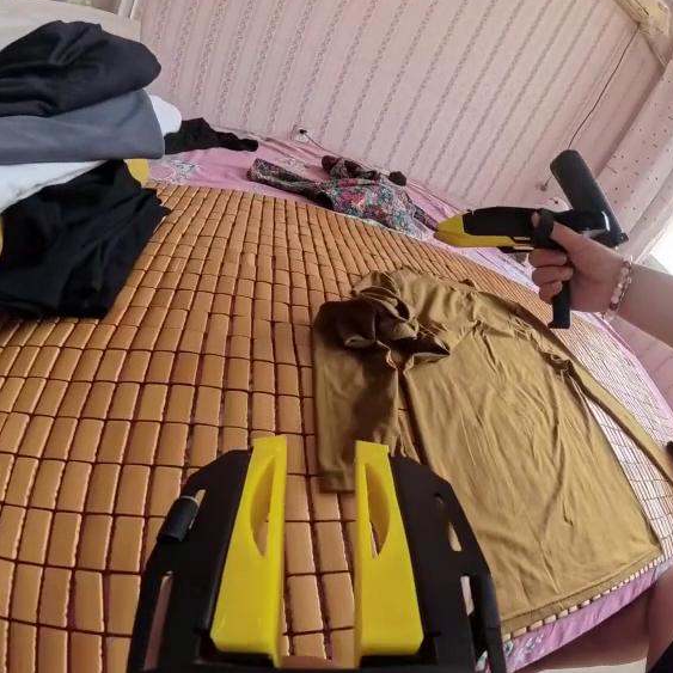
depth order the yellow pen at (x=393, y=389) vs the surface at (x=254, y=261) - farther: Not found.
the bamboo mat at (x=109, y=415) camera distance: 22 cm.
